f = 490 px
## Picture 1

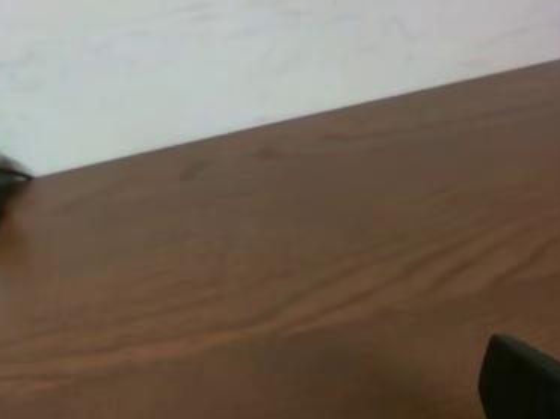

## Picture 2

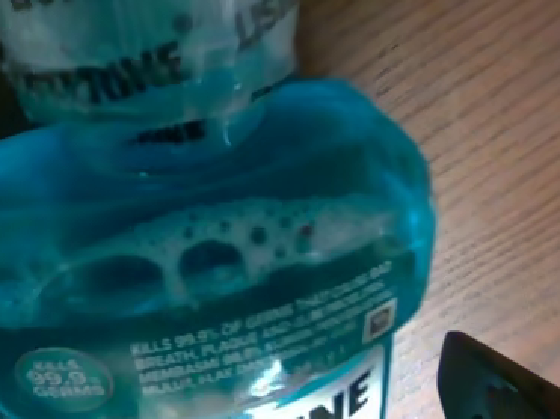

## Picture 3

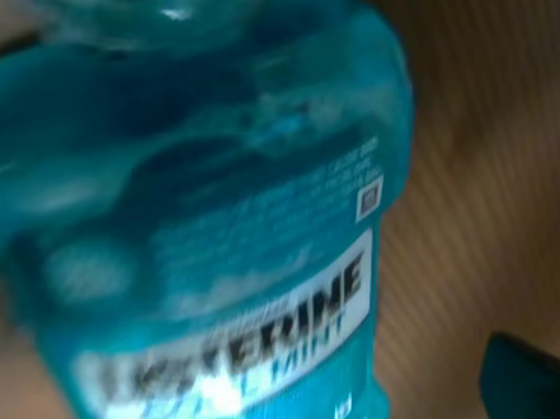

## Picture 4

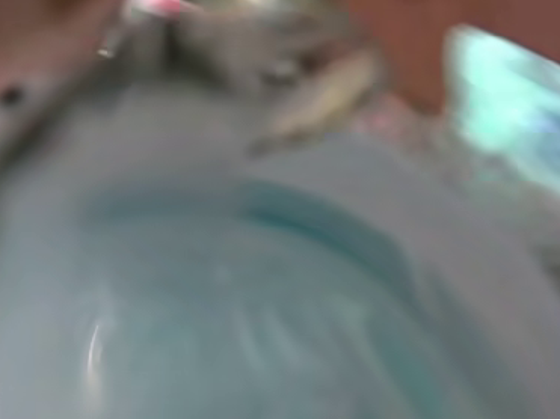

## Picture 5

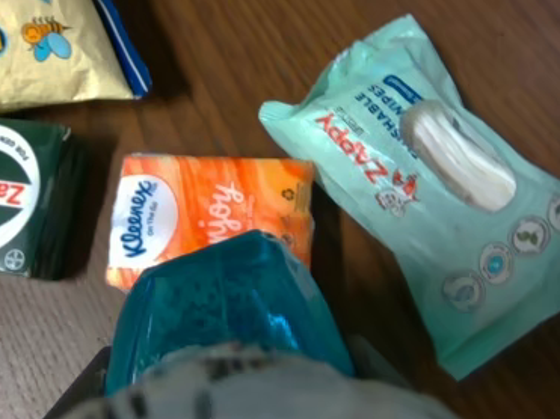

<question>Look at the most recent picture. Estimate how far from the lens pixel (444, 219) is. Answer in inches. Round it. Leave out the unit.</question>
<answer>7</answer>
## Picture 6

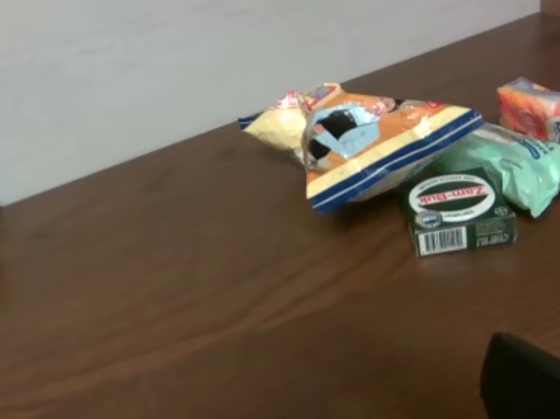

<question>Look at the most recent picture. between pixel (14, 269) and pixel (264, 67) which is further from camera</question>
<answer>pixel (264, 67)</answer>
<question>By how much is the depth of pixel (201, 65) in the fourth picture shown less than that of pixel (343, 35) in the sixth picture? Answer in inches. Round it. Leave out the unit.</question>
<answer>16</answer>
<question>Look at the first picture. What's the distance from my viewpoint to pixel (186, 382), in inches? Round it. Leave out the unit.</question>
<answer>11</answer>
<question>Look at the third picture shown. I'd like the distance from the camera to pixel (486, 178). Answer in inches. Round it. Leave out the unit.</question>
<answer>6</answer>
